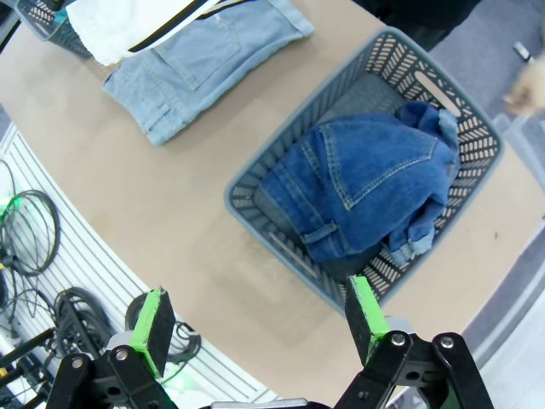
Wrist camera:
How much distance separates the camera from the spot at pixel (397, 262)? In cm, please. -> Approximately 35.0 centimeters.
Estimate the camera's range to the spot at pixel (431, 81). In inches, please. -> 13.6 inches or so.
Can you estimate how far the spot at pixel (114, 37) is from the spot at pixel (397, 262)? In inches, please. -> Best guess: 15.5 inches.
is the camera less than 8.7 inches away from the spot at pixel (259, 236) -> no
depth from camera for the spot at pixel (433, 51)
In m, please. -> 1.251 meters or so.
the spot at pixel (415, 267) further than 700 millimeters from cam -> no
